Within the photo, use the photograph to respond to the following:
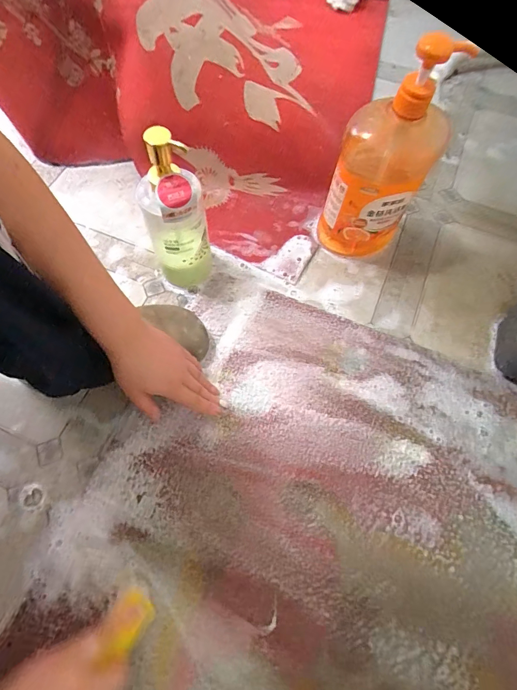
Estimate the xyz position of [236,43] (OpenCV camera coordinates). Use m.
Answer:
(-0.034, -0.458, 0.574)

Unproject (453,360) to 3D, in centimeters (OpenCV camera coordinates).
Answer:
(26.0, 2.0, 50.4)

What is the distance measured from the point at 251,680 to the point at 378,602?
0.476 ft

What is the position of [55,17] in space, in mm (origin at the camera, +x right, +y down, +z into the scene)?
(-307, -494, 572)

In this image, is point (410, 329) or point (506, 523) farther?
point (410, 329)

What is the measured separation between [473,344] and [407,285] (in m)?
0.121

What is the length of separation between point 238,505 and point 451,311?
39.7 centimetres

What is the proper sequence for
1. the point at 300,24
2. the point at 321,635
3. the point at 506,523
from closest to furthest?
the point at 321,635, the point at 506,523, the point at 300,24

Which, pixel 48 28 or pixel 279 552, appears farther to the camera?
pixel 48 28

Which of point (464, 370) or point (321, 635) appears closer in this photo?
point (321, 635)

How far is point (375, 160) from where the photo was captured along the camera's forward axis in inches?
19.97

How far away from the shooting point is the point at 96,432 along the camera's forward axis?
0.453 metres

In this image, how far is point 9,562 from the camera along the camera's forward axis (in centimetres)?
39.4

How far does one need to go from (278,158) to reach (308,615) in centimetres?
64.5

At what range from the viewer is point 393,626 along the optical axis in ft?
1.259

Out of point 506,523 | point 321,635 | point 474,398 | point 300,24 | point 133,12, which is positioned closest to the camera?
point 321,635

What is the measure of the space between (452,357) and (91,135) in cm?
66.3

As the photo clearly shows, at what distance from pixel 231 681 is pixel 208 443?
22.6cm

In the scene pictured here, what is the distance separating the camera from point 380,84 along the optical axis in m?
0.773

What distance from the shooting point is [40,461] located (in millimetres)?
439

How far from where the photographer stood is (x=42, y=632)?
370 millimetres

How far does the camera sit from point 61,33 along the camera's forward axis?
58.8 cm

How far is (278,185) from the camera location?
60.9 centimetres
